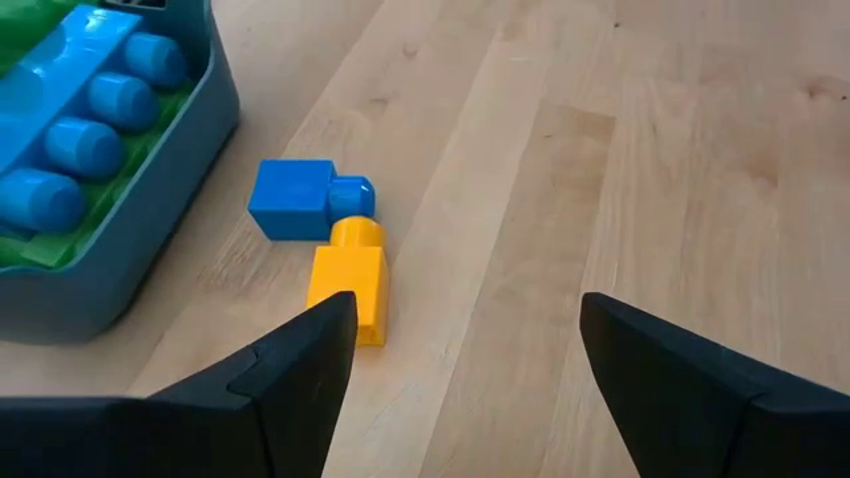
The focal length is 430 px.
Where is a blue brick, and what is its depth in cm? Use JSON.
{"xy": [295, 199], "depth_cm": 21.2}
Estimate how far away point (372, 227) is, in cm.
20.9
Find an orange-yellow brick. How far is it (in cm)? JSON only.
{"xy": [351, 276], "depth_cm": 19.1}
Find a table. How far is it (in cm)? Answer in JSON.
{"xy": [457, 359], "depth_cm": 20.1}
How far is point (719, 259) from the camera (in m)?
0.220
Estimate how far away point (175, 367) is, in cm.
20.5
